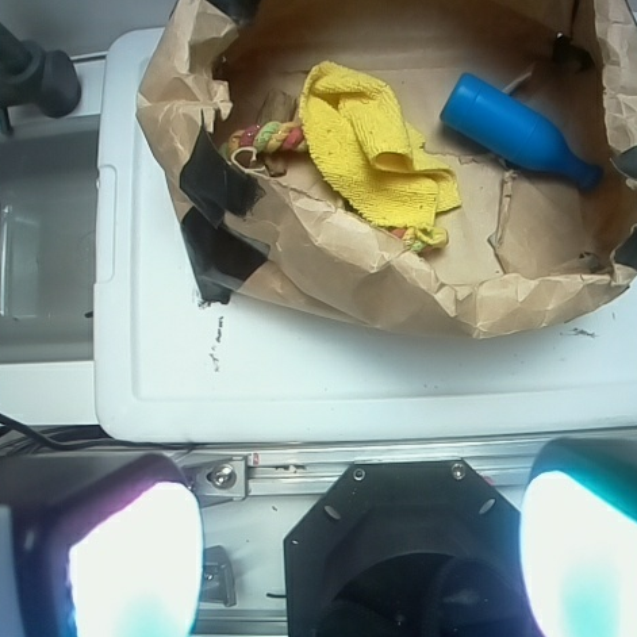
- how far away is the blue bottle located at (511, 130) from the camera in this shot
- The depth of the blue bottle located at (511, 130) is 26.3 cm.
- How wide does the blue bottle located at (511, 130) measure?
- Edge to edge, the blue bottle located at (511, 130) spans 3.1 cm.
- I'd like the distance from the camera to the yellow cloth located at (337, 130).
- The depth of the yellow cloth located at (337, 130) is 26.5 cm.
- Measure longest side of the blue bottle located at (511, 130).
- The longest visible dimension of the blue bottle located at (511, 130) is 10.6 cm.
